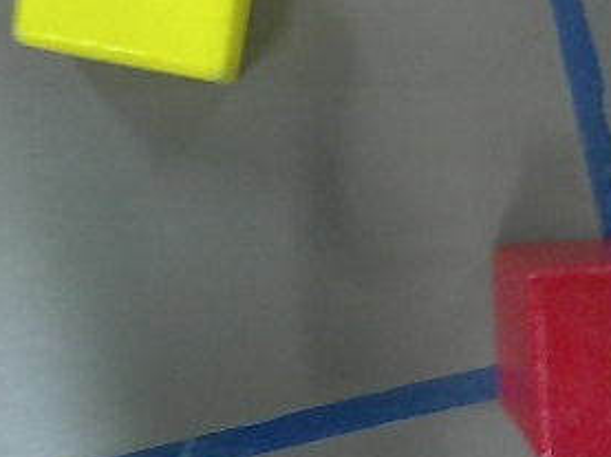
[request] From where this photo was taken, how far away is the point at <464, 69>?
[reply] Around 30.6 centimetres
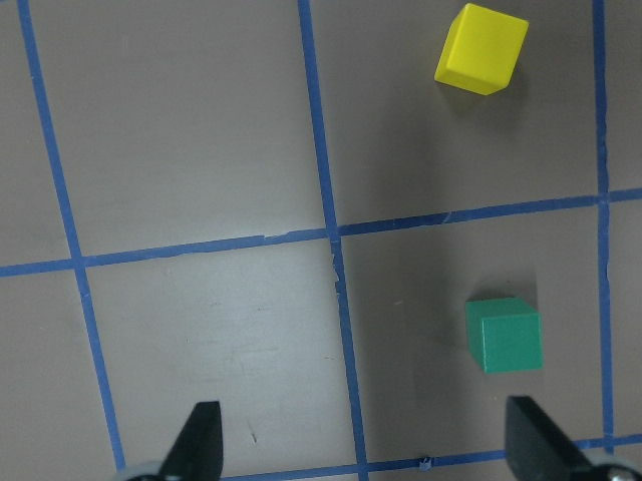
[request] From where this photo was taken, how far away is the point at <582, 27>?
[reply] Around 38.8 centimetres
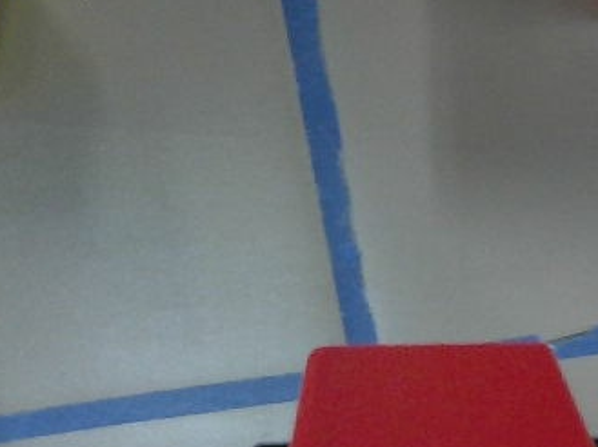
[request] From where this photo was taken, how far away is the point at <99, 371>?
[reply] Around 27.7 centimetres
